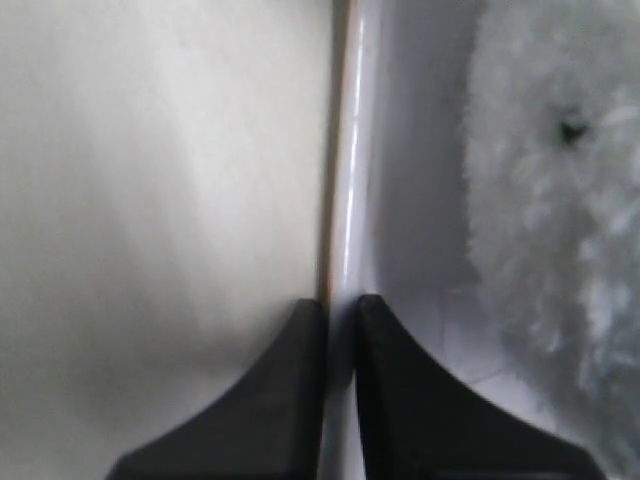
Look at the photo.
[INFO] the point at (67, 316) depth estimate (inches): 4
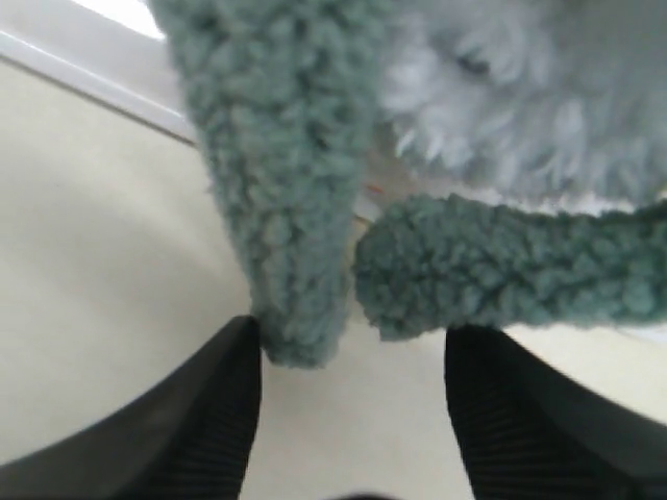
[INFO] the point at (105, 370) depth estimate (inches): 6
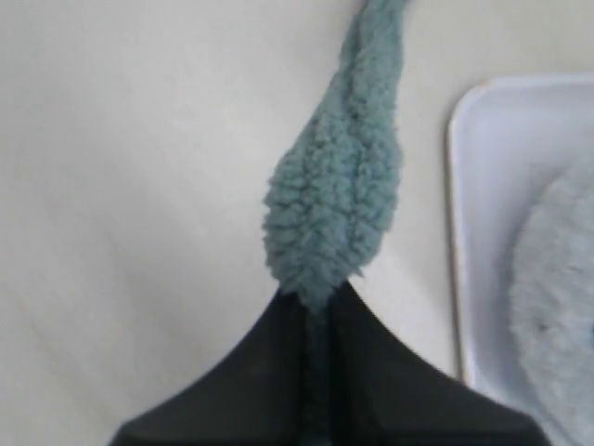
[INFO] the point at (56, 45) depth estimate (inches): 10
